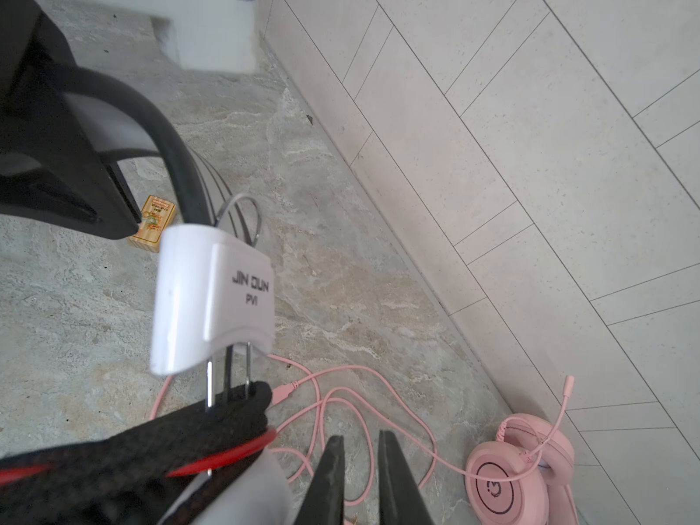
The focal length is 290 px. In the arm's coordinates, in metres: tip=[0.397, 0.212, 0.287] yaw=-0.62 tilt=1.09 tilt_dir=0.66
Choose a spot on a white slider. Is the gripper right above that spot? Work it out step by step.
White slider: pixel (215, 295)
Spot straight below the gripper: (224, 467)
Gap right in the image ~ -0.051 m
Gap up in the image ~ 0.031 m
Image right, in the arm's axes = (cos(yaw), sin(yaw)) = (cos(-0.62), sin(-0.62)) = (0.814, -0.581)
Image up, in the arm's axes = (-sin(yaw), cos(yaw)) = (0.581, 0.814)
Move = gap right * image right + gap up * image up = -0.051 * (0.814, -0.581) + 0.031 * (0.581, 0.814) = (-0.024, 0.055) m
Target = tip + move = (0.397, 0.212) + (-0.024, 0.055) = (0.373, 0.267) m
Distance to move = sqrt((-0.024)**2 + 0.055**2) = 0.060 m
Lined up (within 0.02 m)? 0.060 >= 0.02, so no
